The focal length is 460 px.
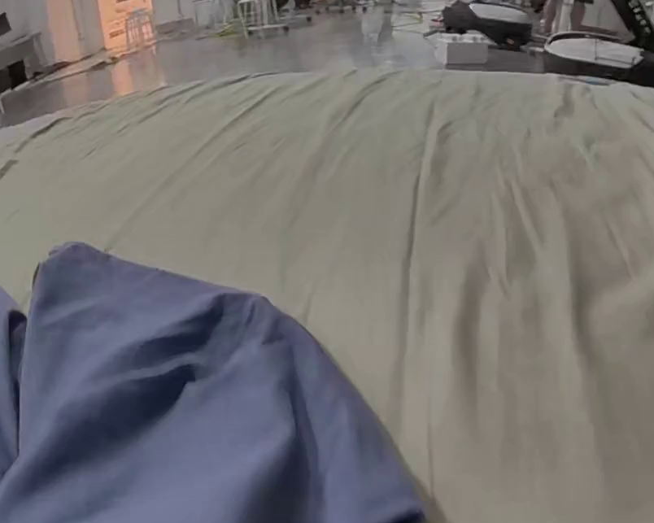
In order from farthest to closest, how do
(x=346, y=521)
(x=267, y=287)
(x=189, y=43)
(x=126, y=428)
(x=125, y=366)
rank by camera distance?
(x=189, y=43) → (x=267, y=287) → (x=125, y=366) → (x=126, y=428) → (x=346, y=521)

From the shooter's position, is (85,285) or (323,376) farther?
(85,285)

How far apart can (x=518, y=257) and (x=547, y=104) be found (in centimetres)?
39.5

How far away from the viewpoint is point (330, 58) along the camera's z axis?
3.549m

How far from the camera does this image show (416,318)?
10.14 inches

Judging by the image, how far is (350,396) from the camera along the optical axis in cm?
21.1

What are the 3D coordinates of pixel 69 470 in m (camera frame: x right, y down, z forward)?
(-0.132, 0.091, 0.192)

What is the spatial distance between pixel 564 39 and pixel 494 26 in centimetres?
125.6

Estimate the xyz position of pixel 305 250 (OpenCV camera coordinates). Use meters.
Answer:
(-0.015, -0.008, 0.330)

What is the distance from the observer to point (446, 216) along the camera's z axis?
0.344 meters

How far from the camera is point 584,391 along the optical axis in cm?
19.7

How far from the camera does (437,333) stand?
24.6 centimetres

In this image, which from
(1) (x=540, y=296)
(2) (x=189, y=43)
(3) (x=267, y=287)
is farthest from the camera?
(2) (x=189, y=43)

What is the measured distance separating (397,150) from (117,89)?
4.501m

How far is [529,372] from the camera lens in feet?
0.700

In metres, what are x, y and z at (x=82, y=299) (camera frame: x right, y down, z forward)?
(-0.169, 0.019, 0.296)

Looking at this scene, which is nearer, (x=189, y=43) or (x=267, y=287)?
(x=267, y=287)

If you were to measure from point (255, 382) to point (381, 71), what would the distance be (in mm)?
672

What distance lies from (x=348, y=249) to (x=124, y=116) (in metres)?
0.622

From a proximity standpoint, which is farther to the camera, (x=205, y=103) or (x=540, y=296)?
(x=205, y=103)

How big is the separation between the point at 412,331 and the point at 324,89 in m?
0.530

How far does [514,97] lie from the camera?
1.963 feet

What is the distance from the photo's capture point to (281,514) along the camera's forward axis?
166 millimetres
